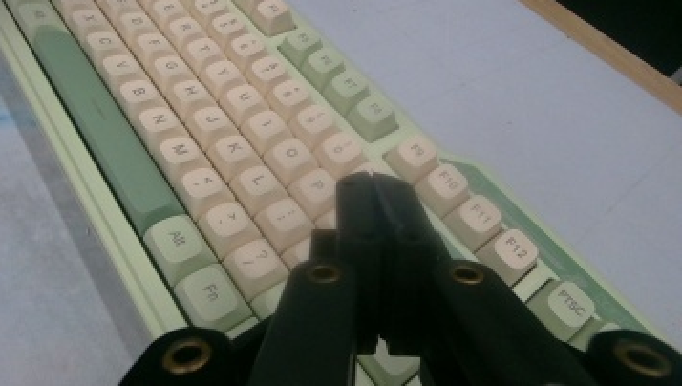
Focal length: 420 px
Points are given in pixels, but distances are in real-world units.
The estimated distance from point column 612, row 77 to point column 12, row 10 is forty centimetres.
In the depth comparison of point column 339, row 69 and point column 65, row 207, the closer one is point column 65, row 207.
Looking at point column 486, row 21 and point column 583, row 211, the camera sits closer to point column 583, row 211.
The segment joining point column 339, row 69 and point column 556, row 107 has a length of eighteen centimetres.
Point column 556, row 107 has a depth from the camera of twenty-nine centimetres.
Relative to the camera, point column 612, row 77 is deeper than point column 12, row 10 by fourteen centimetres.
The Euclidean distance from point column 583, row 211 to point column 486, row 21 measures nineteen centimetres.
